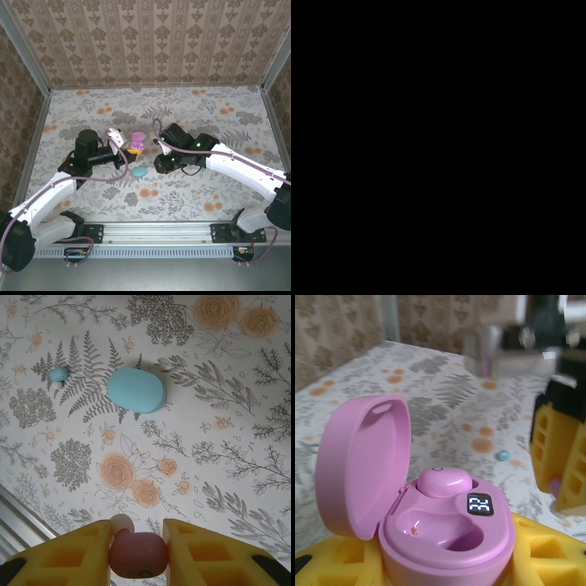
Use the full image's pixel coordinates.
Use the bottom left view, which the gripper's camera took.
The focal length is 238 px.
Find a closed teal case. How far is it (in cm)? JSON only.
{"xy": [136, 390], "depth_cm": 23.1}
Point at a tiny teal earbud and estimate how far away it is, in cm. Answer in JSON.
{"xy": [58, 374], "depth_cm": 27.4}
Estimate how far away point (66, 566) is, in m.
0.071
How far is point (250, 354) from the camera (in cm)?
22.0
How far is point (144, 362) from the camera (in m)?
0.253
